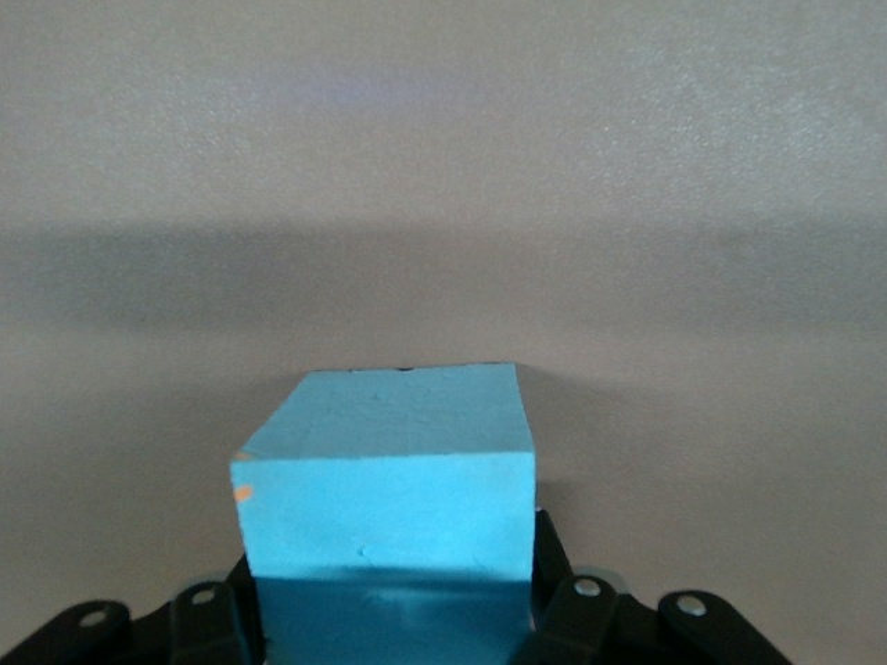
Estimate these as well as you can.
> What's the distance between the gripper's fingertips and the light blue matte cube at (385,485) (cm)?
6.6
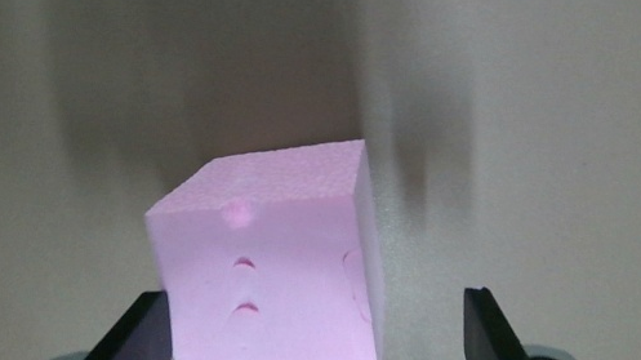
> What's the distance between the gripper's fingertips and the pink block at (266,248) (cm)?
3.5
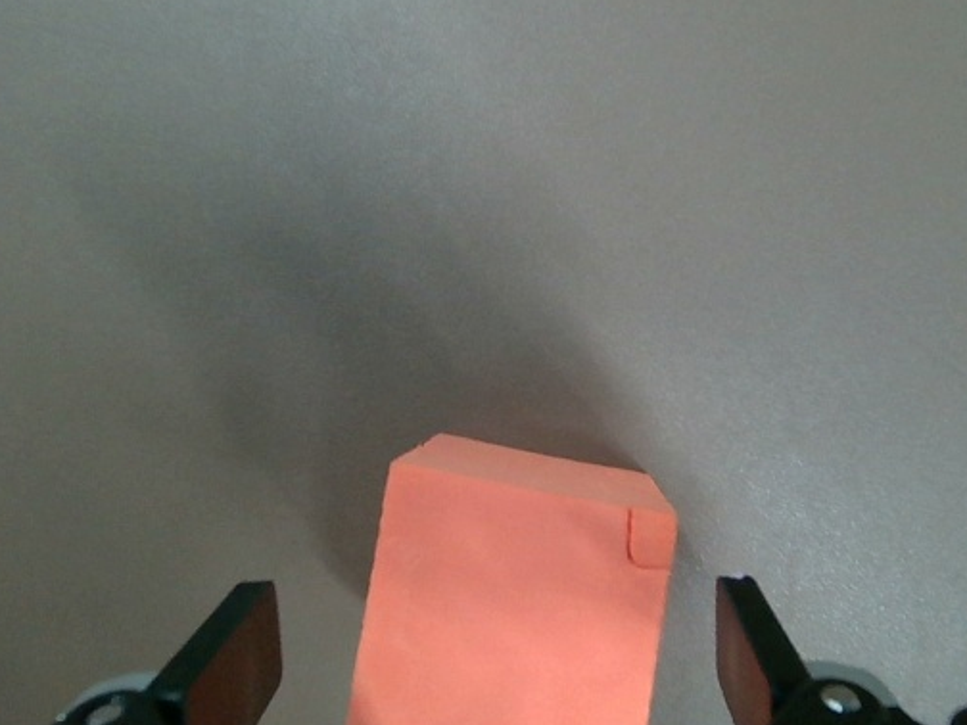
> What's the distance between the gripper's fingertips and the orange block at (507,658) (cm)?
1.6
